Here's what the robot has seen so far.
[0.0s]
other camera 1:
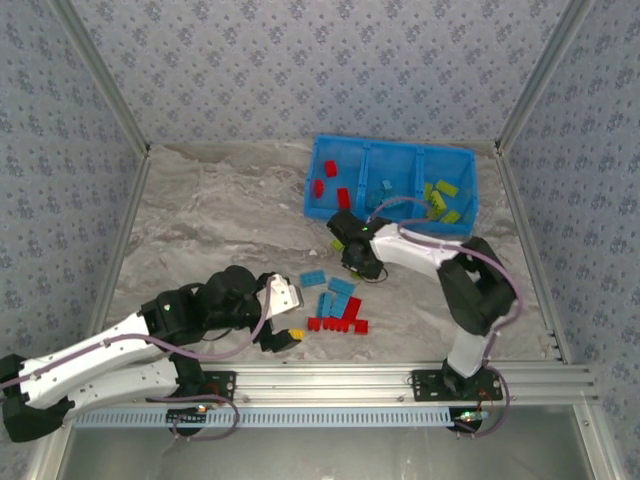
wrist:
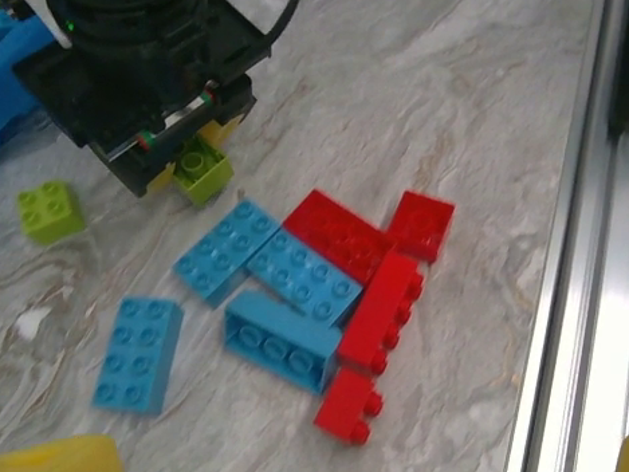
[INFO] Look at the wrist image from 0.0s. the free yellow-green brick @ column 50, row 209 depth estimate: 35cm.
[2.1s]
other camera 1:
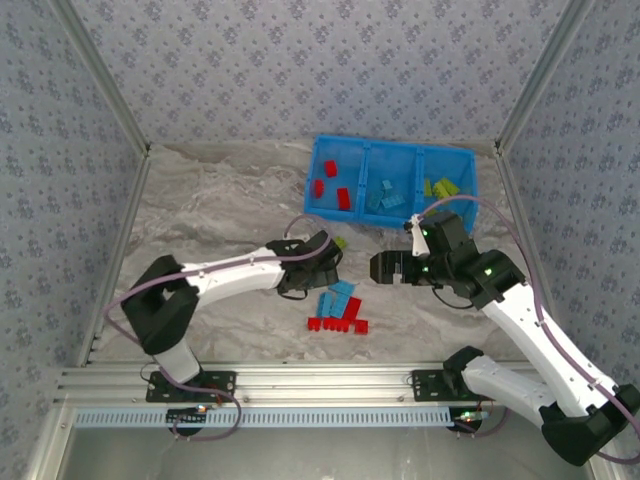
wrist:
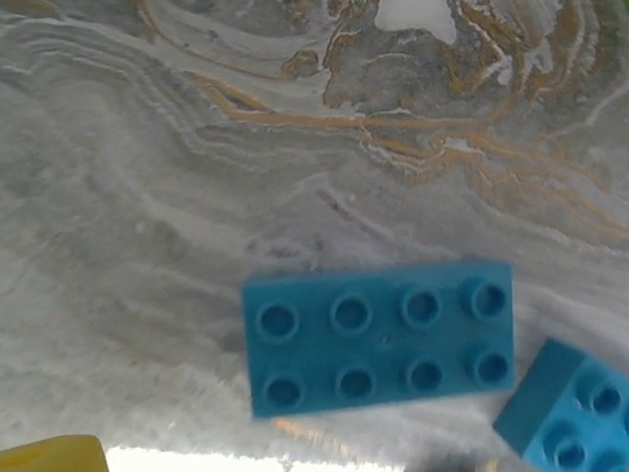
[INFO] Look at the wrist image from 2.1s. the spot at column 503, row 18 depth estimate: 14cm.
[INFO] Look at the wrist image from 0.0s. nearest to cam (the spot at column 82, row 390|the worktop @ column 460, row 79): The spot at column 82, row 390.
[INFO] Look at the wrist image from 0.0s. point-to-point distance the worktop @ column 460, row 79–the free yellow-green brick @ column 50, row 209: 29cm.
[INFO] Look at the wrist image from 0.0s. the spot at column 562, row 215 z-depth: 32cm.
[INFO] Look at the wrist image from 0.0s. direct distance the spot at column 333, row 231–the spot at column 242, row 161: 10cm.
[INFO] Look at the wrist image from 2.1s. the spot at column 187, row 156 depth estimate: 13cm.
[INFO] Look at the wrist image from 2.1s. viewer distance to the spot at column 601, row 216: 14cm.
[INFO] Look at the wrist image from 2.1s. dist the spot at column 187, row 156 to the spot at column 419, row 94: 6cm.
